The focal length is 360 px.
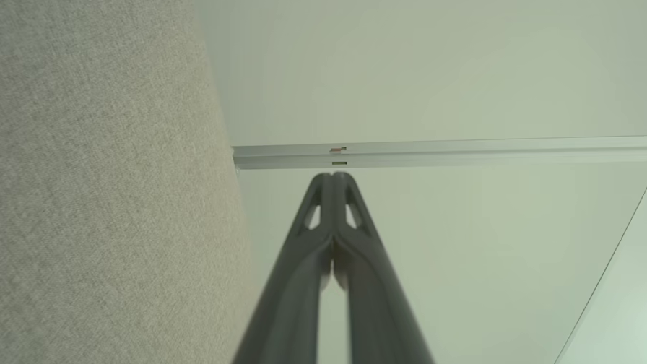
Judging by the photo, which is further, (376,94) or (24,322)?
(376,94)

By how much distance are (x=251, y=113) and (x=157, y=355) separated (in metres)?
0.553

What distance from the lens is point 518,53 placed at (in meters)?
0.638

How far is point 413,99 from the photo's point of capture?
2.292 ft

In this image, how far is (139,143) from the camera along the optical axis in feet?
0.736

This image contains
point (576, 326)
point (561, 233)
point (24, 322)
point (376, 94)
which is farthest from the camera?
point (576, 326)

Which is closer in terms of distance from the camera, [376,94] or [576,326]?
[376,94]

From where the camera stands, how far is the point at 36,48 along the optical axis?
0.149 m

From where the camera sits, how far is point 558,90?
2.224ft

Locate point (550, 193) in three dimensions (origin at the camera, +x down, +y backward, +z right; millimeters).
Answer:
(26, -828, 536)

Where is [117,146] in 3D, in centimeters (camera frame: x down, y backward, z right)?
(-2.1, -20.3, -12.1)

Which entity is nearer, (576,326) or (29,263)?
(29,263)

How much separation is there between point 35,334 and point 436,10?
66.3 centimetres

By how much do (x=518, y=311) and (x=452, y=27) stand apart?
89.1 cm

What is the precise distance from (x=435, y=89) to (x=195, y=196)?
0.541 metres

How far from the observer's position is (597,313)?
105.4cm

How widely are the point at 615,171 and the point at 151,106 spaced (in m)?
0.954

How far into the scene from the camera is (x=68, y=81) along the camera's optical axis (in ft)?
0.548

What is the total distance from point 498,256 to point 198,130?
89.5 cm

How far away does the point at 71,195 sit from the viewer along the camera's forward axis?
169 millimetres

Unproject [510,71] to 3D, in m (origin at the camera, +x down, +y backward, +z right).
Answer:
(-0.210, -0.660, 0.358)

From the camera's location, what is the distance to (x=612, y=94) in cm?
67.7

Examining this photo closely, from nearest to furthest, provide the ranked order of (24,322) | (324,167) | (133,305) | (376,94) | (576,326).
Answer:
(24,322), (133,305), (376,94), (324,167), (576,326)
